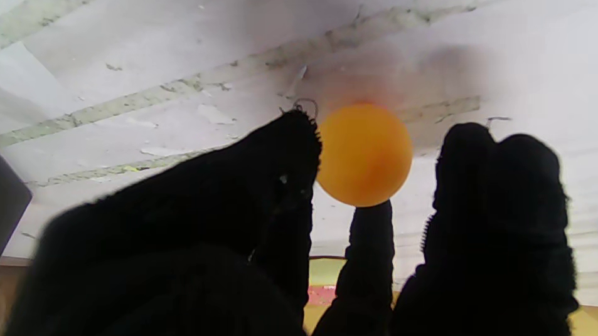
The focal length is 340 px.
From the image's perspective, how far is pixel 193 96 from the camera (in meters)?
0.146

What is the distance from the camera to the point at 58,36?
0.127 meters

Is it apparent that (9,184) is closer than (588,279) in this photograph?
Yes

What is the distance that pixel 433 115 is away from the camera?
0.450ft

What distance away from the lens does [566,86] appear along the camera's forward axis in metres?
0.115

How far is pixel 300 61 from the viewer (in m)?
0.122

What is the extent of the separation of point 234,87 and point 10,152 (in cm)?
16.2

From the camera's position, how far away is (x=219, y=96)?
144mm

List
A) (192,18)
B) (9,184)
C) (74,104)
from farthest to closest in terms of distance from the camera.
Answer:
(9,184) > (74,104) > (192,18)

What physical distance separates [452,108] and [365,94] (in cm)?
3.6

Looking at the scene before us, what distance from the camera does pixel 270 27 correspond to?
0.111 metres

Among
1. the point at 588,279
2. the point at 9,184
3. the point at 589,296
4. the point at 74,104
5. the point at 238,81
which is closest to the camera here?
the point at 238,81

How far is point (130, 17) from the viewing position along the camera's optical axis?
0.115 meters

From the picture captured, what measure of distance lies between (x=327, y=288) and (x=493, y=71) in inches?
10.25

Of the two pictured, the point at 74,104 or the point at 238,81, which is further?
the point at 74,104

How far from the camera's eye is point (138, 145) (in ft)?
0.616

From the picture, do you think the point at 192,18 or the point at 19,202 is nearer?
the point at 192,18

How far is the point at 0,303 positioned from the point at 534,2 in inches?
29.84

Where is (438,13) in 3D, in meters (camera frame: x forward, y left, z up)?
(0.098, -0.042, 0.046)

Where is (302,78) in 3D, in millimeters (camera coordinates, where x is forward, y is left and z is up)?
(129, -2, 34)

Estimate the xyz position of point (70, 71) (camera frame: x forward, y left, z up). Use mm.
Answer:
(142, 90, 39)
